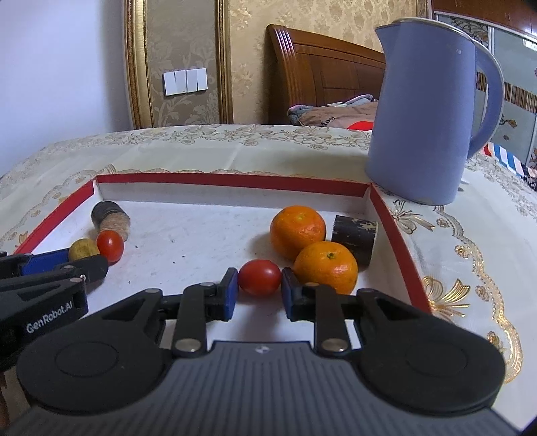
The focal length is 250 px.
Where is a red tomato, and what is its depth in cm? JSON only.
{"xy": [260, 277], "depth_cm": 13.5}
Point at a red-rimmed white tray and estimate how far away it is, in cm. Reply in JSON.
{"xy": [194, 224], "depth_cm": 22.8}
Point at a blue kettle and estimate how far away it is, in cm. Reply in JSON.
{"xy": [422, 141], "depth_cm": 24.0}
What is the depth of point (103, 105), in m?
0.727
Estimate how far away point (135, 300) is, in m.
0.079
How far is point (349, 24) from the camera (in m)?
1.183
